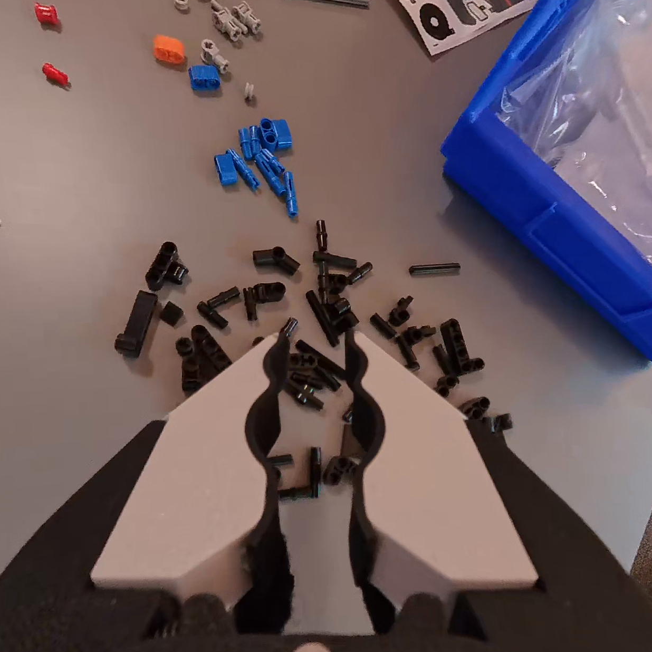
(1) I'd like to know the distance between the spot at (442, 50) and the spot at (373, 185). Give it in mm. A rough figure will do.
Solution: 114 millimeters
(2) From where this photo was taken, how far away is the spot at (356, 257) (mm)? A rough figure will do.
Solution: 241 millimeters
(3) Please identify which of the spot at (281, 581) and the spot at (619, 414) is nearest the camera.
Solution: the spot at (281, 581)
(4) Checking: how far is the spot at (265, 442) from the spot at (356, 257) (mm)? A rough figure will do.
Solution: 156 millimeters
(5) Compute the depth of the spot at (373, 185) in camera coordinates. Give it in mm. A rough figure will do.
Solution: 258 millimeters
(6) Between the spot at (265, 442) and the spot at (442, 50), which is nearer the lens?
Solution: the spot at (265, 442)
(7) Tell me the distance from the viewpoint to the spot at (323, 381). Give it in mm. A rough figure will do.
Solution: 212 millimeters
